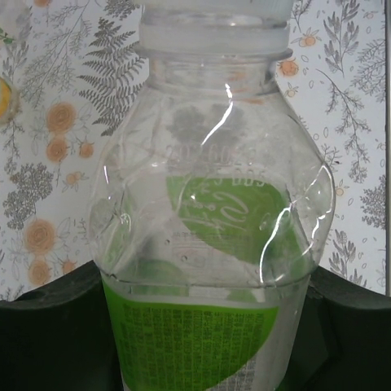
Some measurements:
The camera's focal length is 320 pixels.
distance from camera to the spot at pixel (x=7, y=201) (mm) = 394
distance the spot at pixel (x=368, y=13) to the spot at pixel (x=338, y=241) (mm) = 250
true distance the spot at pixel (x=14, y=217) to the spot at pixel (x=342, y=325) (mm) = 411
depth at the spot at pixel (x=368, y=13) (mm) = 341
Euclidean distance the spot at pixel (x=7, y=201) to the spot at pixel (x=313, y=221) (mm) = 360
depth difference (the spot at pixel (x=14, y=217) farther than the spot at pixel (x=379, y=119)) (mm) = 65
